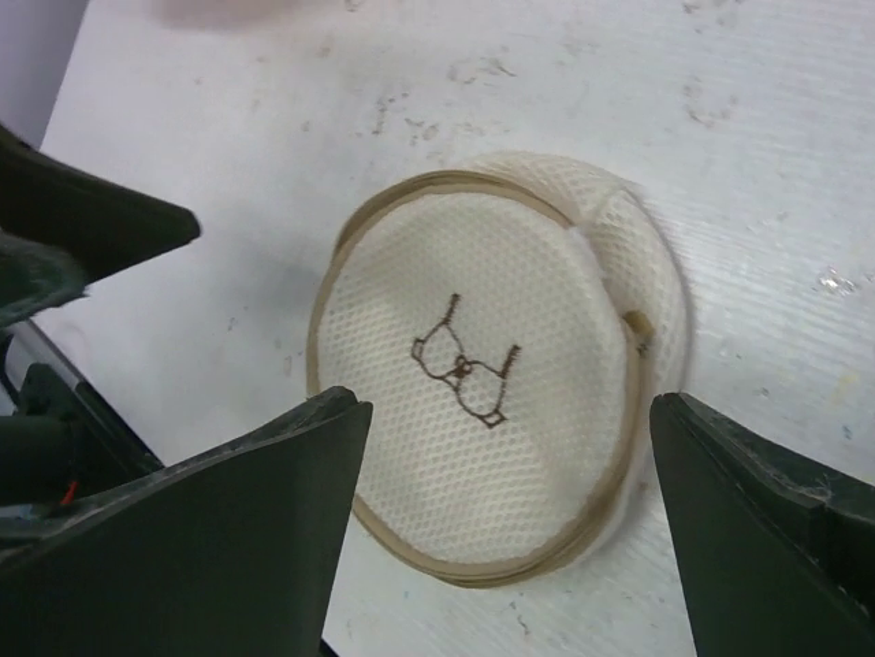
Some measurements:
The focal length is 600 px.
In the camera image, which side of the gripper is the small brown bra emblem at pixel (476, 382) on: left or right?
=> left
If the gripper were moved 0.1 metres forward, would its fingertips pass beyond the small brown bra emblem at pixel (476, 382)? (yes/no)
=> yes
